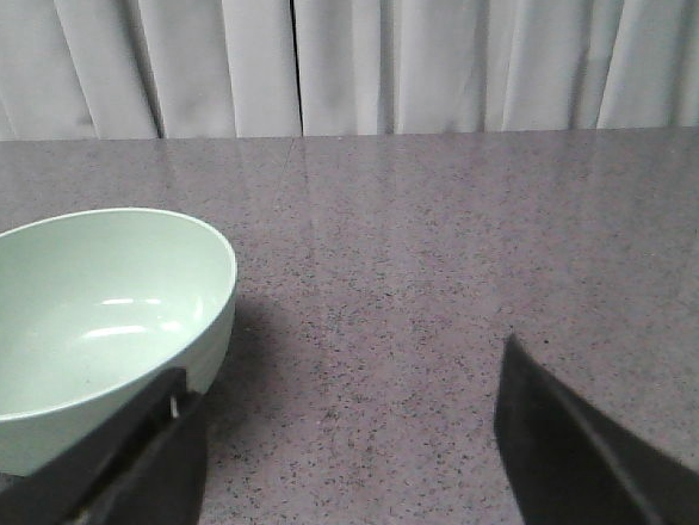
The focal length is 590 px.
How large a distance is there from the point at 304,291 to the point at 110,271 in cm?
15.3

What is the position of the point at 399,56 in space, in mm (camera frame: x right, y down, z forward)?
(63, -261, 740)

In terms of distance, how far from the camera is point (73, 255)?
0.423 metres

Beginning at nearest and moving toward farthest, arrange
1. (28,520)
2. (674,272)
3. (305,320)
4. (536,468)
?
(28,520) < (536,468) < (305,320) < (674,272)

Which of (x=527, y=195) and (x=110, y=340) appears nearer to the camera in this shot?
(x=110, y=340)

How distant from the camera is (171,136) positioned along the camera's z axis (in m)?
0.800

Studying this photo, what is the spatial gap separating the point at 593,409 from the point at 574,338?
0.368 m

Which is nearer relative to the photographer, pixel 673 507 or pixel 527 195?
pixel 673 507

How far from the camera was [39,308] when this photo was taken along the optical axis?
416mm

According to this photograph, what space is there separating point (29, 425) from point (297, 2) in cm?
58.4

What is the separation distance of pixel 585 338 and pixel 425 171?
0.308 meters

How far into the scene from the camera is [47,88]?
0.765 metres

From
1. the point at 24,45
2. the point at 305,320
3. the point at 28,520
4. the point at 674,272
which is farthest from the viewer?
the point at 24,45

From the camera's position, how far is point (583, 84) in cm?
74.7

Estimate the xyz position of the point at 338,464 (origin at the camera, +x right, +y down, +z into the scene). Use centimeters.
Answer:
(-0.7, 11.9, 35.1)

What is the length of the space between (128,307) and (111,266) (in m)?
0.033

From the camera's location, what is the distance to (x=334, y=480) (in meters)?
0.343

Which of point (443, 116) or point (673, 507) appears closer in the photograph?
point (673, 507)

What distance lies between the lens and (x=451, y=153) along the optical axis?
2.380 feet

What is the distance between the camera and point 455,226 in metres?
0.578

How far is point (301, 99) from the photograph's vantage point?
773 millimetres

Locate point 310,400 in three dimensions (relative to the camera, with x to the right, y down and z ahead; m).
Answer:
(-0.026, 0.092, 0.394)
